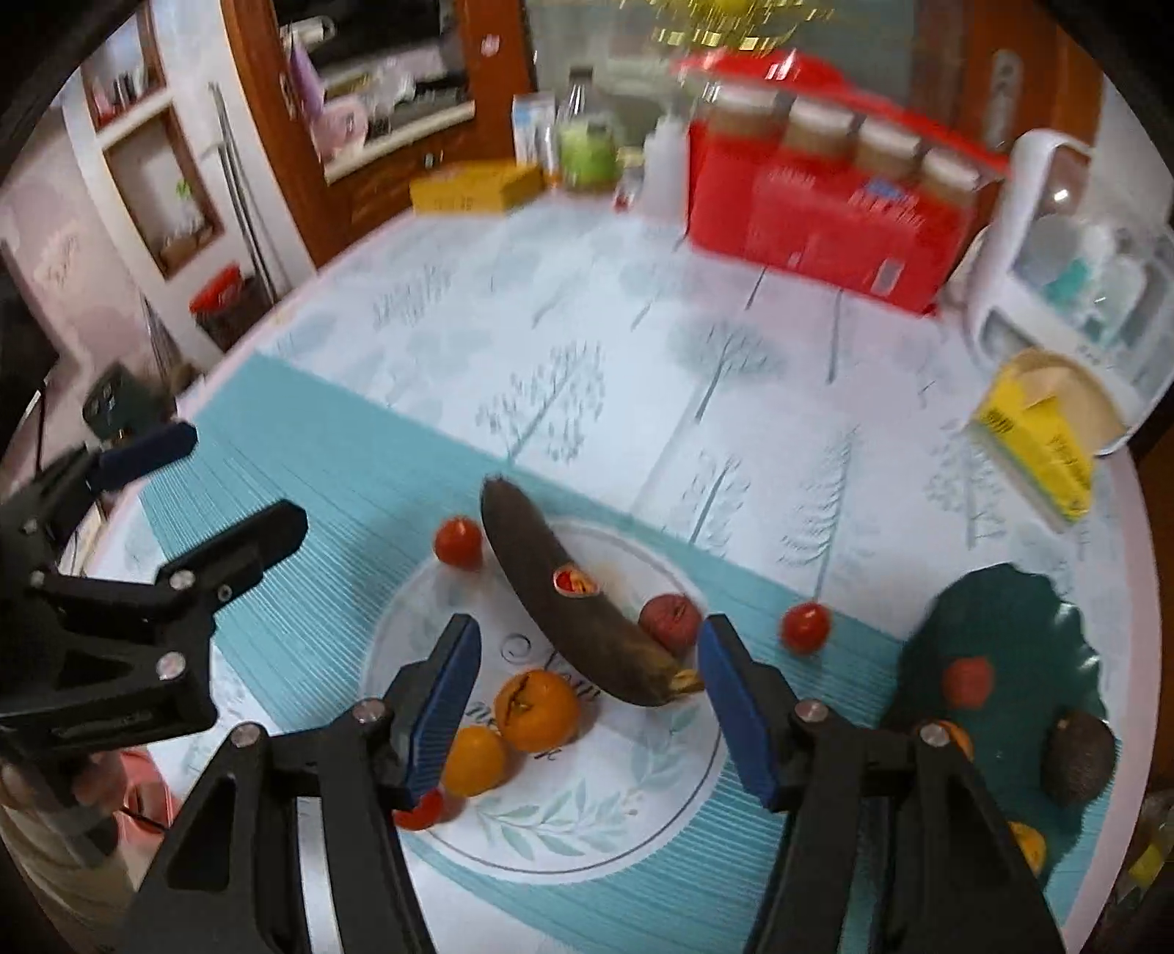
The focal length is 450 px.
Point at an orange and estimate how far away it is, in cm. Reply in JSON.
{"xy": [536, 707], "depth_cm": 18.0}
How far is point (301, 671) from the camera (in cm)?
22.0
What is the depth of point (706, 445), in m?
0.28
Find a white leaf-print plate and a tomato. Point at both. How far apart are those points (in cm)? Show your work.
White leaf-print plate: at (585, 809), depth: about 18.1 cm
Tomato: at (458, 538), depth: about 23.6 cm
Difference in the image plane: about 14.6 cm
Depth difference = 23.6 - 18.1 = 5.5 cm
Distance = sqrt(difference in the image plane^2 + depth difference^2) = sqrt(14.6^2 + 5.5^2) = 15.6 cm
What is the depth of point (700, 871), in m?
0.16
